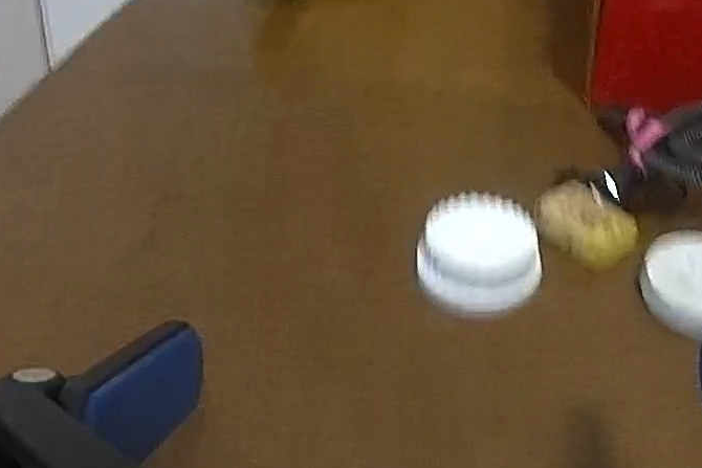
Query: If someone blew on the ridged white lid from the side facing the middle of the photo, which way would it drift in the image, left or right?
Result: right
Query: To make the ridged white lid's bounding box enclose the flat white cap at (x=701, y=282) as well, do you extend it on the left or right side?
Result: right
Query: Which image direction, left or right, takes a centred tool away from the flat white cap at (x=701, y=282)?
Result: left
